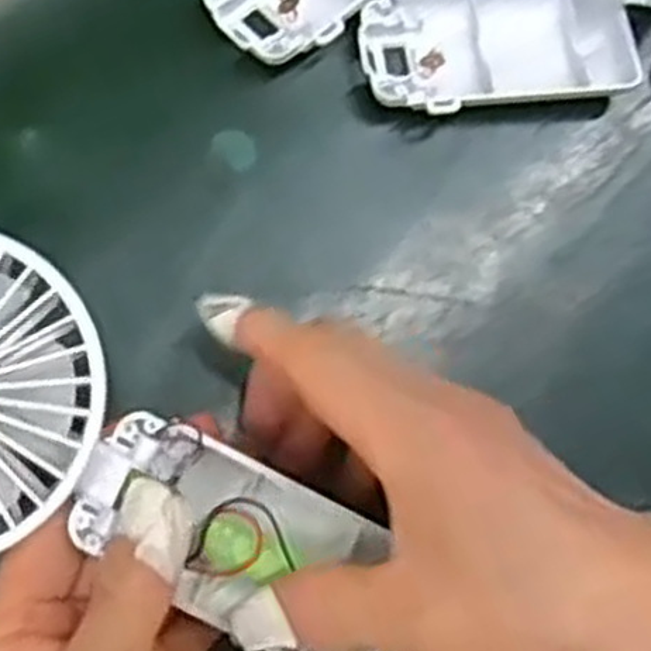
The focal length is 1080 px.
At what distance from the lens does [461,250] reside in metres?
0.379

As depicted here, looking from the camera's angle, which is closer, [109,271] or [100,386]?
[100,386]

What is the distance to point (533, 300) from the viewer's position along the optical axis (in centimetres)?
37.7

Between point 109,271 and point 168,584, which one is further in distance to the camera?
point 109,271

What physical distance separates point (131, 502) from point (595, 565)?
11.8cm

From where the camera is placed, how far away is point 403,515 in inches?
11.08

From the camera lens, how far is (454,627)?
28.0 cm

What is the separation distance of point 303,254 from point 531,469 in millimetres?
115

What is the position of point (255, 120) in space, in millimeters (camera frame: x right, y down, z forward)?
(-25, -73, 377)

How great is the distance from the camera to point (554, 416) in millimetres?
374

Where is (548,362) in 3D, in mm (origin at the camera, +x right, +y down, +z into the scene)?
(75, 12, 375)

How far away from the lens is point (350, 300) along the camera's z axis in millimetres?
366

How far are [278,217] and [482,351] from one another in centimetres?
8.3

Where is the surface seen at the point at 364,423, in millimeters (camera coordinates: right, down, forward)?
(9, 24, 283)

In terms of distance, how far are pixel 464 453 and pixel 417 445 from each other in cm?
1.2

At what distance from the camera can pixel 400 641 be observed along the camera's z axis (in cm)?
28.5

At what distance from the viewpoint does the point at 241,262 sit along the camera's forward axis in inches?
14.42

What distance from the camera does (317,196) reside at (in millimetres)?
378

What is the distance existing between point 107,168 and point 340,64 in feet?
0.309

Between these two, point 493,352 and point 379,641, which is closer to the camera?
point 379,641

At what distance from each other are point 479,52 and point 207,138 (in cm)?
10.2
